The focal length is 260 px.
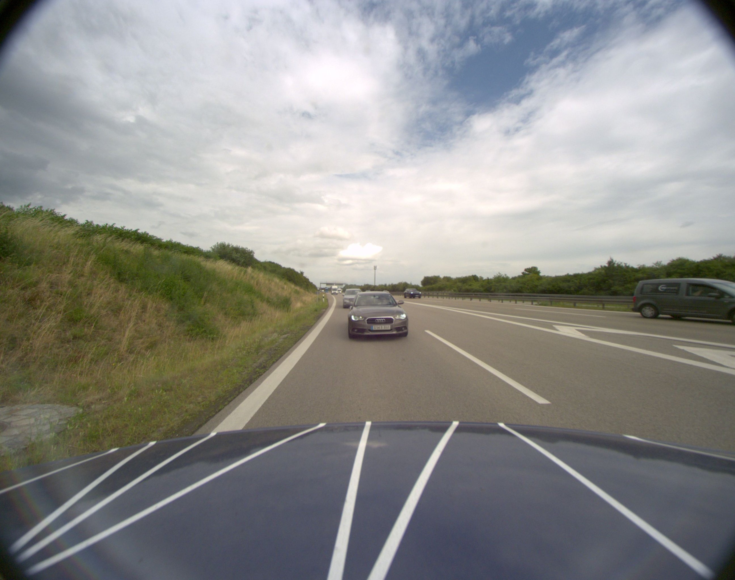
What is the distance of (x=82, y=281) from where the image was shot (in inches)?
328

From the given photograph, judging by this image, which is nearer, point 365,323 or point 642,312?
point 365,323

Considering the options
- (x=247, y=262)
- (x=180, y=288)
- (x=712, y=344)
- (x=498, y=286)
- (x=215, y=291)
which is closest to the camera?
(x=712, y=344)

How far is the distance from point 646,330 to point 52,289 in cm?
1870

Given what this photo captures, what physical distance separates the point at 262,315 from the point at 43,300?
29.7ft

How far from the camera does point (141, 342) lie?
7558mm

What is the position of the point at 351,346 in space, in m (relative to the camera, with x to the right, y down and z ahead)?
(-0.51, 1.57, 7.52)

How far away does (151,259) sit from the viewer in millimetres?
13015

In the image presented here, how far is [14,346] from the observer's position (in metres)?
5.14

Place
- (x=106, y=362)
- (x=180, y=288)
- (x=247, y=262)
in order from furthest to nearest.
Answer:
(x=247, y=262) > (x=180, y=288) > (x=106, y=362)

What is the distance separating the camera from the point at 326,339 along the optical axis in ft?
28.5

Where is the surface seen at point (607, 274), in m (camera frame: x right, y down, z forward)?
(32.91, -2.51, 35.65)

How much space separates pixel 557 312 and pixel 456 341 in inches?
493

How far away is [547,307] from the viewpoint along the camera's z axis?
20123mm

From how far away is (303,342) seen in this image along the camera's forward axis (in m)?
8.43

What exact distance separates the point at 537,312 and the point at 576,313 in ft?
6.50

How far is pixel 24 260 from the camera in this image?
735cm

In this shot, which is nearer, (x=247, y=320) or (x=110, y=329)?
(x=110, y=329)

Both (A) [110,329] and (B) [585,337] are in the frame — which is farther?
(B) [585,337]

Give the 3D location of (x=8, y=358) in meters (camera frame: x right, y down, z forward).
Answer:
(-6.97, 1.27, 4.99)

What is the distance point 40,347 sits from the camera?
5.32 meters

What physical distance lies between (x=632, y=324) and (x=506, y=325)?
4.87 meters

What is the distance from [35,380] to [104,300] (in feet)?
14.4
